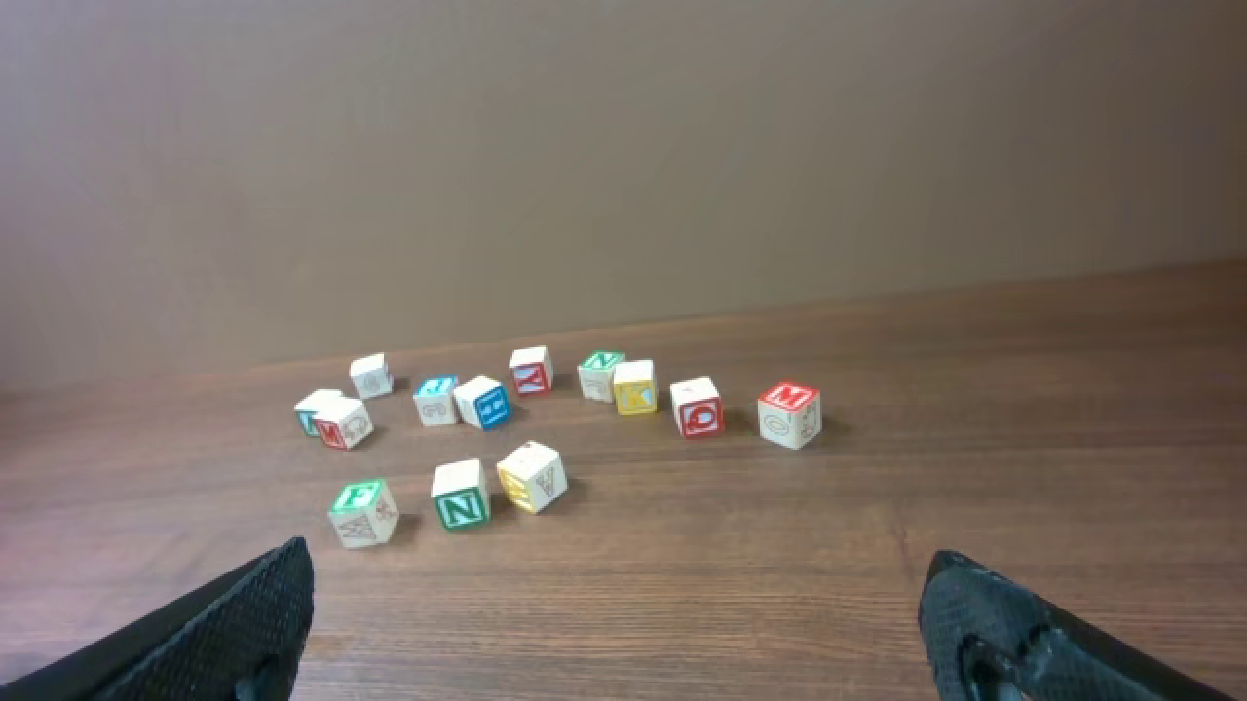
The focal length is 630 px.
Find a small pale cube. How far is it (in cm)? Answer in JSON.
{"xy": [460, 493], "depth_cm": 38.7}
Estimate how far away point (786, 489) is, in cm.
37.5
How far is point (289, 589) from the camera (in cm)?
8.8
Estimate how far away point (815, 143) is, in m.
0.533
